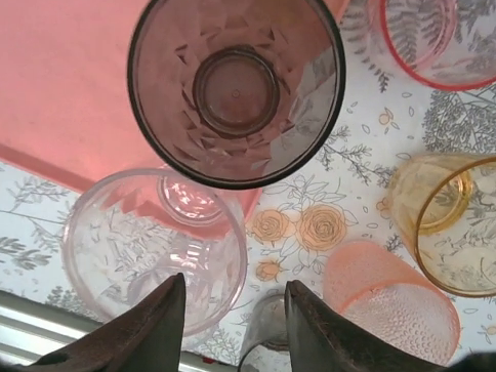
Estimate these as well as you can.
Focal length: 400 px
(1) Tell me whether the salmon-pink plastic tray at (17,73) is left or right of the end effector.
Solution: For the salmon-pink plastic tray at (17,73), it's left.
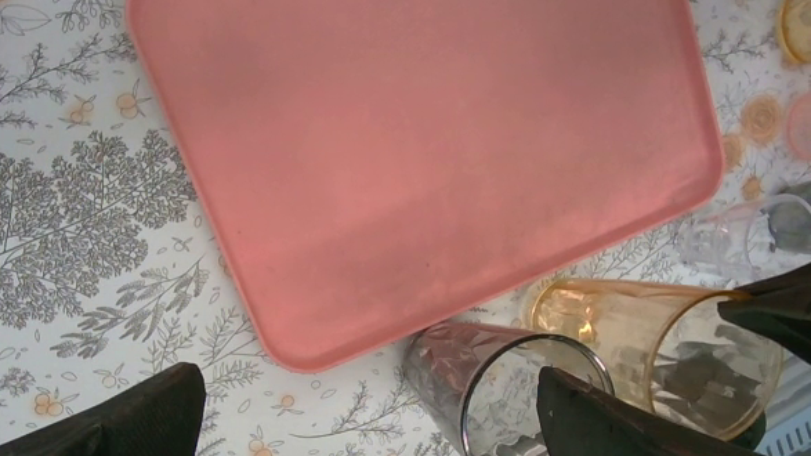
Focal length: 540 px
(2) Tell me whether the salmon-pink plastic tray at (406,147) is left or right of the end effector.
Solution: For the salmon-pink plastic tray at (406,147), it's right.
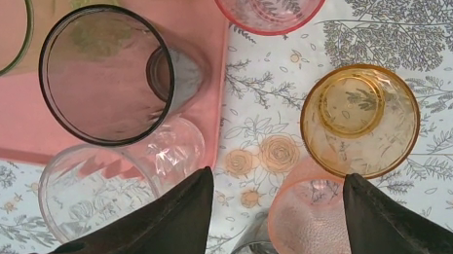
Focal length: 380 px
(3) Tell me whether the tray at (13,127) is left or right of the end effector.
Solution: For the tray at (13,127), it's left.
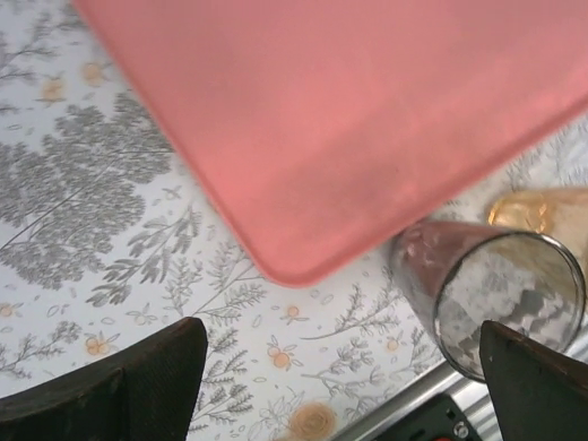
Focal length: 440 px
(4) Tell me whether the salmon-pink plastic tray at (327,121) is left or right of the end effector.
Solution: For the salmon-pink plastic tray at (327,121), it's left.
